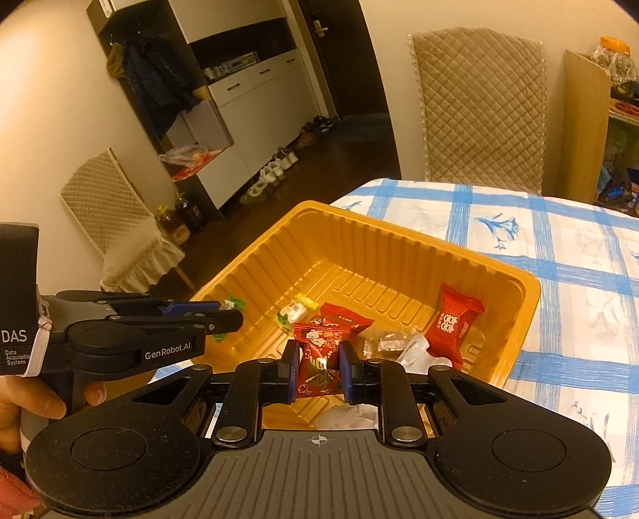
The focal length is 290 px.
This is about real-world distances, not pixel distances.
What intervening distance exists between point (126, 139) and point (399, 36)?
1.741 metres

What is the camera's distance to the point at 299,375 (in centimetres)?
13.2

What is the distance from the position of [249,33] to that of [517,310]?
275.6 cm

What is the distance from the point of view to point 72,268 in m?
1.397

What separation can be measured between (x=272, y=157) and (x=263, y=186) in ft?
1.328

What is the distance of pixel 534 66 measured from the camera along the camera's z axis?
0.527 metres

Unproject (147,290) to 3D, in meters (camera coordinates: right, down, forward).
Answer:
(-0.938, 0.075, 1.440)

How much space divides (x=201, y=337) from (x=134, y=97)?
2.128 meters

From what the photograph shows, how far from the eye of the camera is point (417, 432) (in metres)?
0.057

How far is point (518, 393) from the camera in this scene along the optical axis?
192 millimetres

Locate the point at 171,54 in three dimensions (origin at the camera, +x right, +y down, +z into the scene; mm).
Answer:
(-985, -1482, 1393)

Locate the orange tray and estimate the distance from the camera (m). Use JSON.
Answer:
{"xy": [399, 255], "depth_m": 0.276}

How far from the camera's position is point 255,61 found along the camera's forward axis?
205.2cm

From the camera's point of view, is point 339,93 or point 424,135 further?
point 339,93

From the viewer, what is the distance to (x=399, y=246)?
0.269 metres

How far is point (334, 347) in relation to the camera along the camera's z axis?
0.135 metres

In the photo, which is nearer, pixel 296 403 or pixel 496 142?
pixel 296 403

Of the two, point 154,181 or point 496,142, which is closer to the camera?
point 496,142

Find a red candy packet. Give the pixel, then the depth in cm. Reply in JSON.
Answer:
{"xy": [318, 369], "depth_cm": 13.3}
